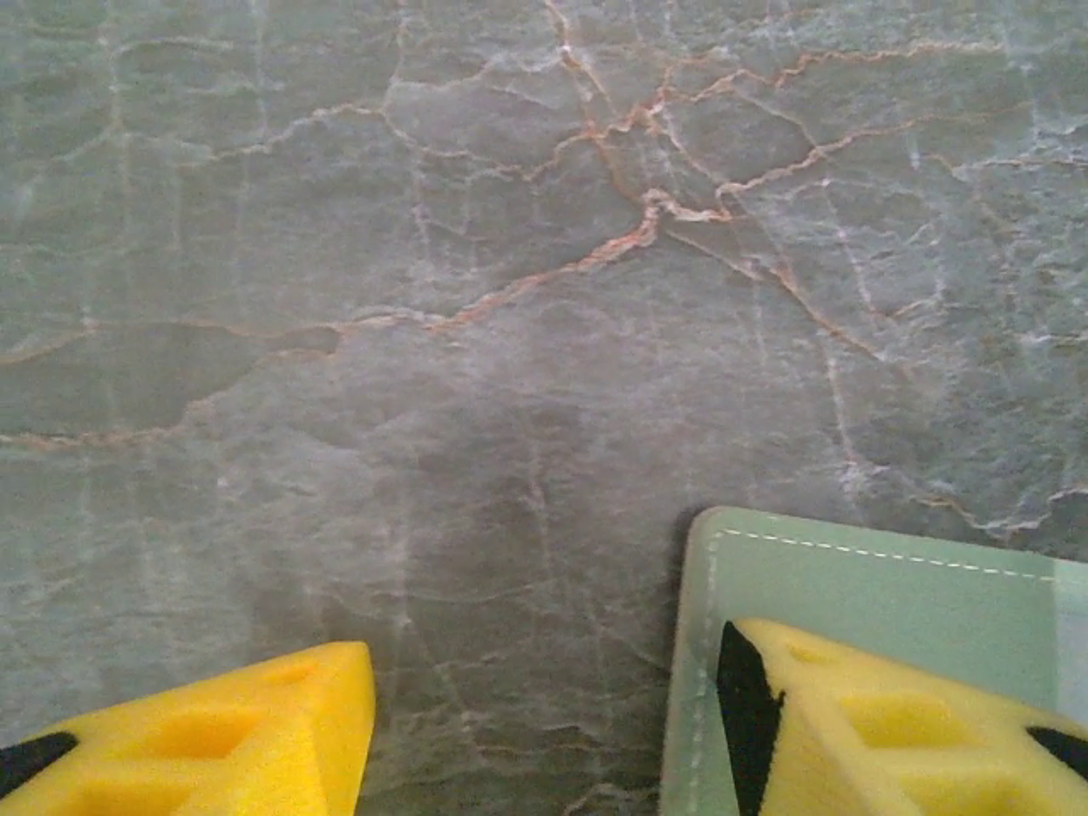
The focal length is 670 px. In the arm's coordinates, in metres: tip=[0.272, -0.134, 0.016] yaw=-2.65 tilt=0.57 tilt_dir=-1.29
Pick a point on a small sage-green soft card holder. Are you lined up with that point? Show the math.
Small sage-green soft card holder: at (991, 619)
Going straight down, the gripper lands at: (538, 645)
Error right in the image ≈ 0.072 m
Error up in the image ≈ 0.001 m
Image right, in the arm's axes = (cos(yaw), sin(yaw)) = (cos(-2.65), sin(-2.65)) = (-0.882, -0.472)
Image up, in the arm's axes = (-sin(yaw), cos(yaw)) = (0.472, -0.882)
Move = error right * image right + error up * image up = 0.072 * (-0.882, -0.472) + 0.001 * (0.472, -0.882) = (-0.063, -0.035) m
Goal = tip + move = (0.272, -0.134) + (-0.063, -0.035) = (0.209, -0.169) m
Length of the move = sqrt((-0.063)^2 + (-0.035)^2) = 0.072 m
Lined up (within 0.02 m)? 0.072 >= 0.02, so no
